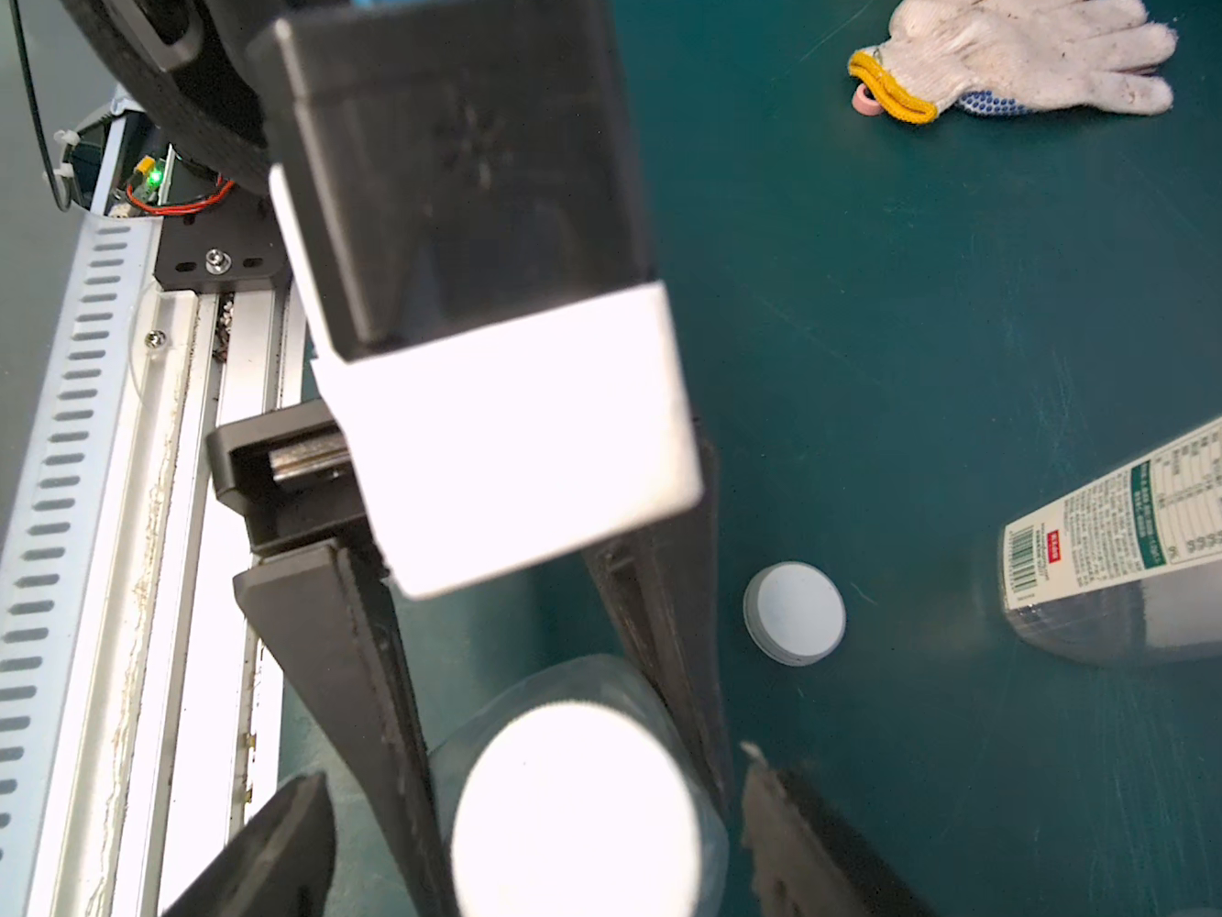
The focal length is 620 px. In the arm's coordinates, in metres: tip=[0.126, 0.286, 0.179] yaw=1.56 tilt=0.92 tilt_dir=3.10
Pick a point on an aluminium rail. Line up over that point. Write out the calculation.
Aluminium rail: at (96, 480)
Where the gripper would land: (532, 813)
Gap right in the picture: about -0.203 m
Gap up in the picture: about 0.126 m
Picture right, in the arm's axes = (cos(yaw), sin(yaw)) = (cos(1.56), sin(1.56)) = (0.011, 1.000)
Picture up, in the arm's axes = (-sin(yaw), cos(yaw)) = (-1.000, 0.011)
Move = gap right * picture right + gap up * picture up = -0.203 * (0.011, 1.000) + 0.126 * (-1.000, 0.011) = (-0.128, -0.202) m
New position = tip + move = (0.126, 0.286) + (-0.128, -0.202) = (-0.002, 0.084) m
Length of the move = sqrt((-0.128)^2 + (-0.202)^2) = 0.239 m
Lined up before the move (within 0.02 m)? 0.239 >= 0.02, so no
